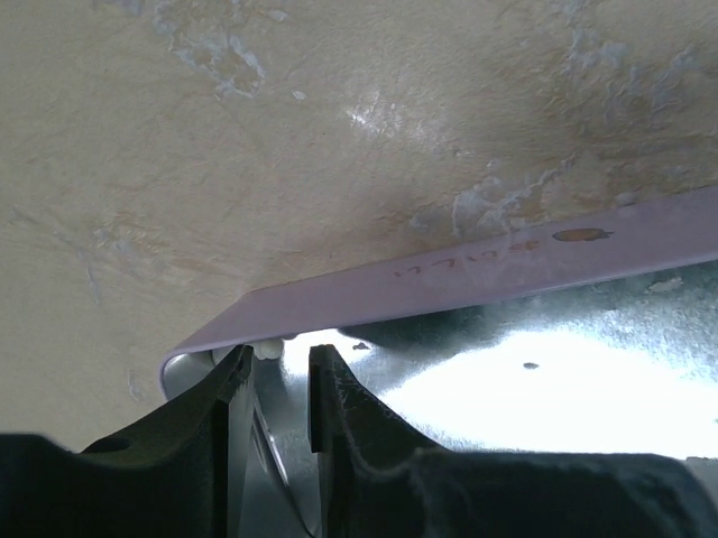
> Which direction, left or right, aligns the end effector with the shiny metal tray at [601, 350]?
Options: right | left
right
